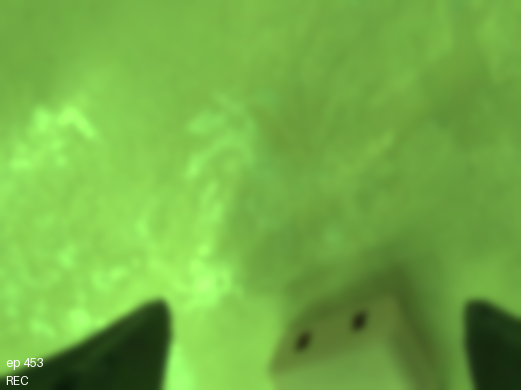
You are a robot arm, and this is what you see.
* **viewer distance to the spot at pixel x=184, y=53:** 0.16 meters
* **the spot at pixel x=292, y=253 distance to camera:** 0.17 meters
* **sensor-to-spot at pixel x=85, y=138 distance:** 0.17 meters
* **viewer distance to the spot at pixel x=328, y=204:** 0.16 meters
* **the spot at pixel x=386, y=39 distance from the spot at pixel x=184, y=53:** 0.05 meters
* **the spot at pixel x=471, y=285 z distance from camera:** 0.16 meters
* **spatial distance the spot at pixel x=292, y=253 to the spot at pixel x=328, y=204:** 0.02 meters
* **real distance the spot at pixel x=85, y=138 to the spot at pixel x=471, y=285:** 0.12 meters
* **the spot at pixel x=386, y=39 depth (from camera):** 0.15 meters
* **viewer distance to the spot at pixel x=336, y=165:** 0.16 meters
